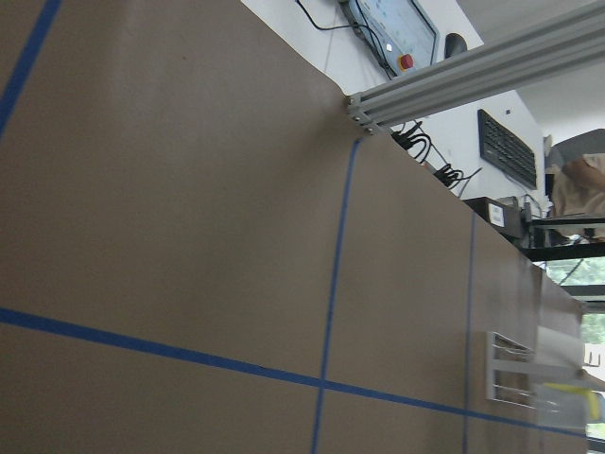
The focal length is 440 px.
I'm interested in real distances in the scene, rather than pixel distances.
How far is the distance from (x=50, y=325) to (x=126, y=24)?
28.0 cm

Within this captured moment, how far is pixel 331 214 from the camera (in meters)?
0.600

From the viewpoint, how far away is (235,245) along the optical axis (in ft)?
1.572

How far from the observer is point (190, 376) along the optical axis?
42.4 centimetres

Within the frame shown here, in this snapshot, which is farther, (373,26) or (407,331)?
(373,26)

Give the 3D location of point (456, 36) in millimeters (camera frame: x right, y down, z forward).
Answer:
(409, -517, 1175)

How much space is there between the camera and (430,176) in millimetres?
814

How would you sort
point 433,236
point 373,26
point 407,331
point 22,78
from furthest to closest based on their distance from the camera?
point 373,26 → point 433,236 → point 407,331 → point 22,78

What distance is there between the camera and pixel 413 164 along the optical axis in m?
0.774

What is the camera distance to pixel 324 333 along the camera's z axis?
56.3 centimetres

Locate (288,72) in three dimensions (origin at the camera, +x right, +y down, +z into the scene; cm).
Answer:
(-1.8, -20.3, 56.7)

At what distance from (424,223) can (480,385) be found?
1.142ft

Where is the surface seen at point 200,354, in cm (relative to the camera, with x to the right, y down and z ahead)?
(-10.1, 12.3, 43.4)

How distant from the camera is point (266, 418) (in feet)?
1.578

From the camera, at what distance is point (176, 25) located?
45.3cm

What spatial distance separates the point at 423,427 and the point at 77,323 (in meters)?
0.562

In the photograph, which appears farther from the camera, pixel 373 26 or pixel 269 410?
pixel 373 26

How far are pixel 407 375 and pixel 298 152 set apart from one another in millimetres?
386

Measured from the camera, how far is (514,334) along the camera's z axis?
1.014 meters

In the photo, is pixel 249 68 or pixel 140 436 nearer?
pixel 140 436

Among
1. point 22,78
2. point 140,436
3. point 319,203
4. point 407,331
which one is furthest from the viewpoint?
point 407,331

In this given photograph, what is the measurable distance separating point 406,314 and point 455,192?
0.524m

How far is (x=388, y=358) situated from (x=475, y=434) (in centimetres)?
31.2
